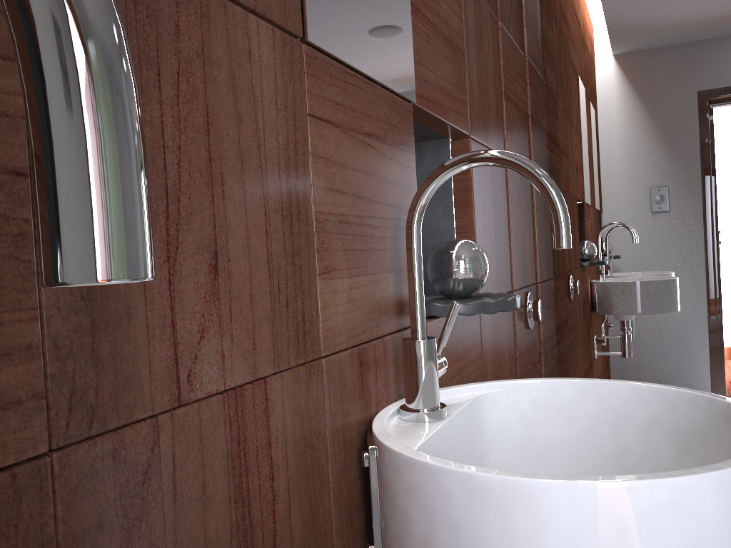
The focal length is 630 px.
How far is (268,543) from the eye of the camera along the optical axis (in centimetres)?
54

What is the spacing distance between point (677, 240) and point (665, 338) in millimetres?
298

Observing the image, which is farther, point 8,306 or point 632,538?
point 632,538

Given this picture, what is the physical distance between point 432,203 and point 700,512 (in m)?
0.83

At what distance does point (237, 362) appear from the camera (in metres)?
0.51

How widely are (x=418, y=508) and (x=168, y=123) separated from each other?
392 mm

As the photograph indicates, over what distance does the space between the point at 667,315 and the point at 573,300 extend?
28cm

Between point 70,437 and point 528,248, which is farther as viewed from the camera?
point 528,248

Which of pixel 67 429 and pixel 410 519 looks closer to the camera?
pixel 67 429

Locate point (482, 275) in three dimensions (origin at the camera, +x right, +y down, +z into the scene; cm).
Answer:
(19, 0, 102)

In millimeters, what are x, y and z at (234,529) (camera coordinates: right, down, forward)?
(-103, 200, 496)

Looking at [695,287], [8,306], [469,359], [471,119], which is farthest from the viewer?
[695,287]

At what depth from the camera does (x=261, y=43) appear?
1.85 ft

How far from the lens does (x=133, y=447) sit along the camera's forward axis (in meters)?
0.41

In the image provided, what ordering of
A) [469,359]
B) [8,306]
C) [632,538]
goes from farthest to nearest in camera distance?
1. [469,359]
2. [632,538]
3. [8,306]

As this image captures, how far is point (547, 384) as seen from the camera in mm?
882

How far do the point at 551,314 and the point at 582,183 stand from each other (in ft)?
1.40

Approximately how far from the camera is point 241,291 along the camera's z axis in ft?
1.70

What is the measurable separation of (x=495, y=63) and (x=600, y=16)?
2.47ft

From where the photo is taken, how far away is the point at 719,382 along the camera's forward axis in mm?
1871

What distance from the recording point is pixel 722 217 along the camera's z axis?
185 cm

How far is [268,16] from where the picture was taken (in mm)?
573

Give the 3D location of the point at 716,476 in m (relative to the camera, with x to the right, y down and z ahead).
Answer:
(0.28, 0.16, 0.50)
